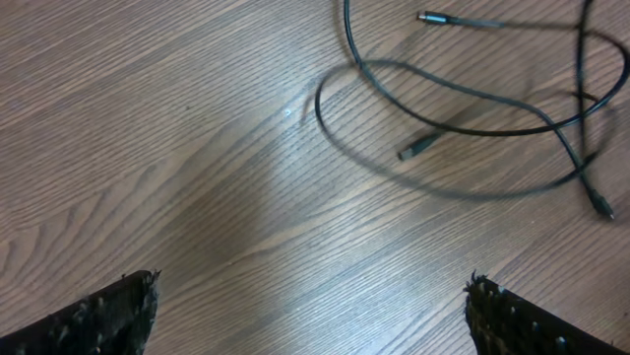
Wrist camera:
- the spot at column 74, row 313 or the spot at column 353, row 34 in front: the spot at column 74, row 313
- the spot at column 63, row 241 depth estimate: 0.304 meters
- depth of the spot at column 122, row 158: 0.305 meters
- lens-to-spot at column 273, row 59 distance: 0.317 meters
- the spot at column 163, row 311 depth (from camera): 0.322 meters
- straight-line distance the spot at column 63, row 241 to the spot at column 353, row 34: 0.350 meters
